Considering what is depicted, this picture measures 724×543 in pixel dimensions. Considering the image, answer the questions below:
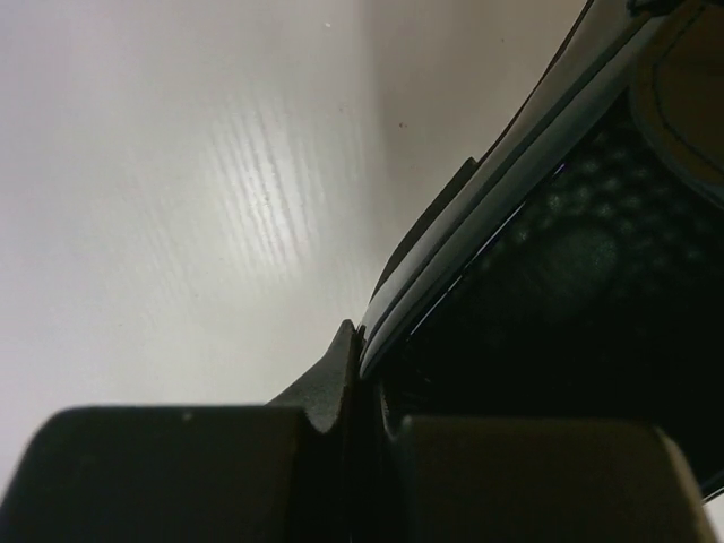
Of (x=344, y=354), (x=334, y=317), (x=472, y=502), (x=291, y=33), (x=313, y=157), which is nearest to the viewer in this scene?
(x=472, y=502)

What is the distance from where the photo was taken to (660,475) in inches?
1.24

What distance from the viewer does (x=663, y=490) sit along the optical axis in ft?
0.10

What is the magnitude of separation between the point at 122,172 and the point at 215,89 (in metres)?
0.06

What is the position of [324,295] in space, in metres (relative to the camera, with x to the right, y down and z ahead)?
(-0.025, 0.013, 0.253)

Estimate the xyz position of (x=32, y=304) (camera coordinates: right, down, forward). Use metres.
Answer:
(-0.191, 0.018, 0.249)

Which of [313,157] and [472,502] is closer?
[472,502]

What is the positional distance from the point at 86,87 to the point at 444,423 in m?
0.24

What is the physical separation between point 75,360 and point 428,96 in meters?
0.25

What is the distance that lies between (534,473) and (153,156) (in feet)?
0.77

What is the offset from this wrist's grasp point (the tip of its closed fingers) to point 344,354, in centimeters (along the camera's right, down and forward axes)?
(-0.4, 0.1, -4.1)

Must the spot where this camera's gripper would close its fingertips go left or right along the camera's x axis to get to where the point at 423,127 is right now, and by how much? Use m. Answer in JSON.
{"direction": "right", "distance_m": 0.029}

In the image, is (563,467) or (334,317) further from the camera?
(334,317)

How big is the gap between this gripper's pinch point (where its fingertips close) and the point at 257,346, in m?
0.14

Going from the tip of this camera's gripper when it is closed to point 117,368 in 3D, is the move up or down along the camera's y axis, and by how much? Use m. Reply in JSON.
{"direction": "down", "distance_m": 0.039}

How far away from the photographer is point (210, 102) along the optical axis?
0.21 metres

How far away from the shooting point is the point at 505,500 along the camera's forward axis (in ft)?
0.10

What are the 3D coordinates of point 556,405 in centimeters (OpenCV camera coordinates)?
(7.2, 5.1, 17.0)

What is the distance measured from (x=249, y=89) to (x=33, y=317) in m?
0.18

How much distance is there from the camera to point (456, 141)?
0.22 m

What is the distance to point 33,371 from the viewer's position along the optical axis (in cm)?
26.6

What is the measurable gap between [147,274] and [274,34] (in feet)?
0.47

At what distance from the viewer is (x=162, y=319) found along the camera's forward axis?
255mm

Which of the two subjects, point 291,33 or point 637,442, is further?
point 291,33

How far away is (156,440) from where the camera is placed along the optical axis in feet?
0.11

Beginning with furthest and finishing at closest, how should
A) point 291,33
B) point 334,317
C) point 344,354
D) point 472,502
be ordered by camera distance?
point 334,317 > point 291,33 > point 344,354 > point 472,502

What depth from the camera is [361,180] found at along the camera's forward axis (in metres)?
0.23
